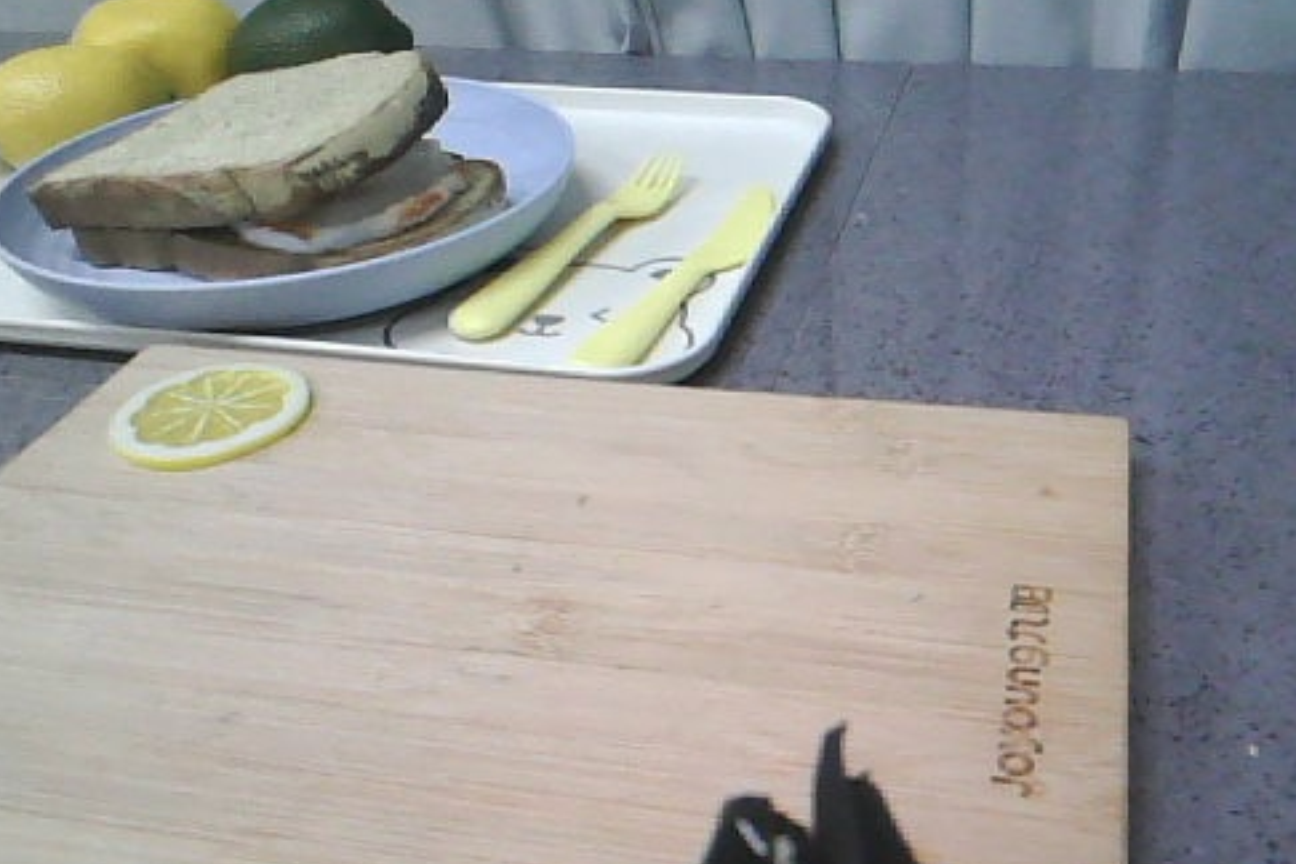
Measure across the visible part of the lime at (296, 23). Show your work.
Real size ≈ 7.4 cm
Edge pixels: (232, 33), (387, 10)
Apparent size = √((387 - 232)² + (33 - 10)²) = 157 px
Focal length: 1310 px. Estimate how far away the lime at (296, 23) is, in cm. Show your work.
Distance = focal length × real size / apparent size = 1310 × 7.4 / 157 = 61.7 cm
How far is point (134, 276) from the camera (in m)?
0.507
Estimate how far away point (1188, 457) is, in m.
0.408
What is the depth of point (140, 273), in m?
0.506
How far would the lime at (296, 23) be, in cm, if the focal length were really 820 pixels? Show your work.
Distance = focal length × real size / apparent size = 820 × 7.4 / 157 = 38.6 cm
